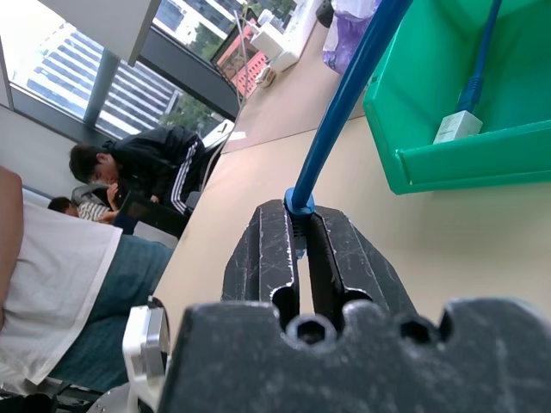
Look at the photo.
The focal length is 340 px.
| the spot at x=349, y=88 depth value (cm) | 7.0 |
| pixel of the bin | x=448, y=163 |
